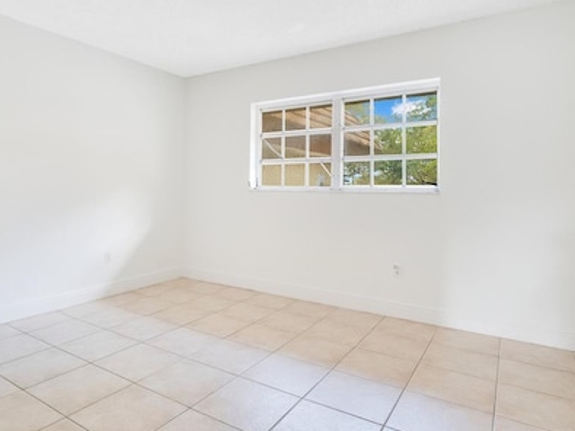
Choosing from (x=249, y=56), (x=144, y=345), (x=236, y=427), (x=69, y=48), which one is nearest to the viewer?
(x=236, y=427)

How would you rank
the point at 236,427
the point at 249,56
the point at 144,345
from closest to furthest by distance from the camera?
the point at 236,427 → the point at 144,345 → the point at 249,56

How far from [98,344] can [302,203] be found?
240 centimetres

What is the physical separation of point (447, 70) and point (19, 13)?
3.73 meters

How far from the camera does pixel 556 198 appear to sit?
322cm

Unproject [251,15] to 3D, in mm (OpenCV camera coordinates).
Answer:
(-318, -1687, 3109)

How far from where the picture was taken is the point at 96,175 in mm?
3867

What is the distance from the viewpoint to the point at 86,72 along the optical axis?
3.65 meters

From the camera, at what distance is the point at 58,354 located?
267cm

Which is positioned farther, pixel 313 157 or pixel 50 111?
pixel 313 157

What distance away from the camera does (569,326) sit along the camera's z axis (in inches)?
128

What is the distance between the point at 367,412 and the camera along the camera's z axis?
2237mm

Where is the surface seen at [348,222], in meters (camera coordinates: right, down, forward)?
(0.58, 0.05, 4.01)

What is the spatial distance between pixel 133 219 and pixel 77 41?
1992mm

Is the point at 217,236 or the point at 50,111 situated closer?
the point at 50,111

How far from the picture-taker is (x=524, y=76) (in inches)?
128

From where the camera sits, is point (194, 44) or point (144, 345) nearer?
point (144, 345)

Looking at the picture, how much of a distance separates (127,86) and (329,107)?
7.54 feet

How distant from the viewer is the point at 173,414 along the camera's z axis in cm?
207

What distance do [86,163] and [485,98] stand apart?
3.75 m

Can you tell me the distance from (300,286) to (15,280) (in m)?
2.77

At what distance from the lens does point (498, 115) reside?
3.36 m

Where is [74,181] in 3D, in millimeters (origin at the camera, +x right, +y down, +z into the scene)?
(-2166, -349, 3645)
